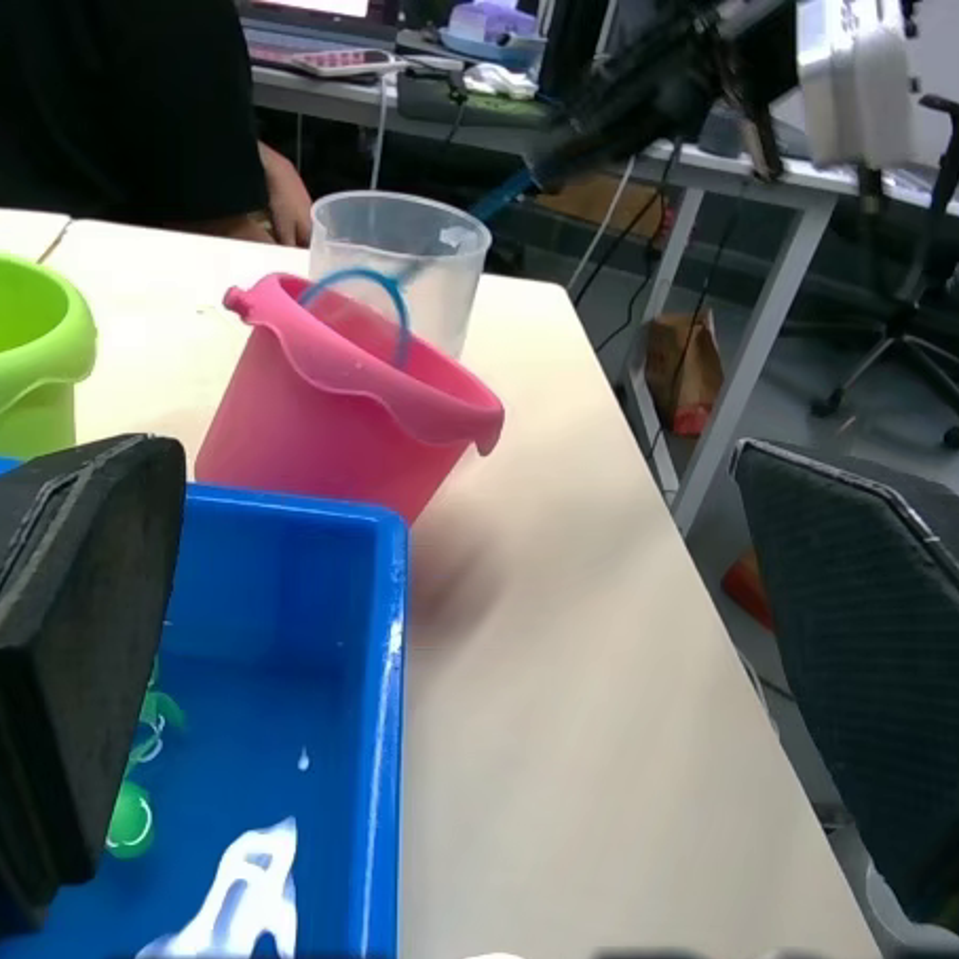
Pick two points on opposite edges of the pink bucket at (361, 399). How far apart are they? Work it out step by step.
True size ~ 10.7 cm
Endpoints: (233, 375), (501, 427)
Apparent size = sqrt((501 - 233)**2 + (427 - 375)**2) = 273 px
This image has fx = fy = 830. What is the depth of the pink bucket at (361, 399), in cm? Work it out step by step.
Depth = focal length * true size / apparent size = 830 * 10.7 / 273 = 32.5 cm
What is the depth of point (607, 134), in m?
0.36
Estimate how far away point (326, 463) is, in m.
0.31
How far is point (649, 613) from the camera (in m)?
0.38
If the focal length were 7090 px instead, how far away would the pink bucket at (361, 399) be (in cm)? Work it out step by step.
Depth = focal length * true size / apparent size = 7090 * 10.7 / 273 = 277.9 cm
